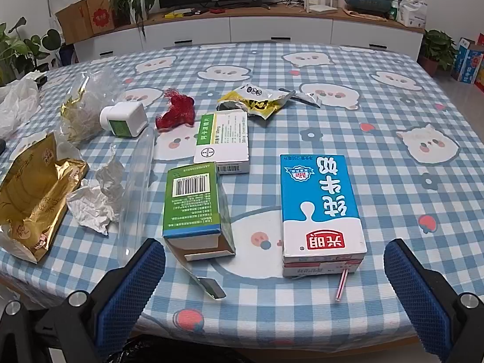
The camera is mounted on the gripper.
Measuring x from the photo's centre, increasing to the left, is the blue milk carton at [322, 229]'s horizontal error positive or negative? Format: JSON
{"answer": "negative"}
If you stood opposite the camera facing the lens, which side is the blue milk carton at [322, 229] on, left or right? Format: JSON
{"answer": "left"}
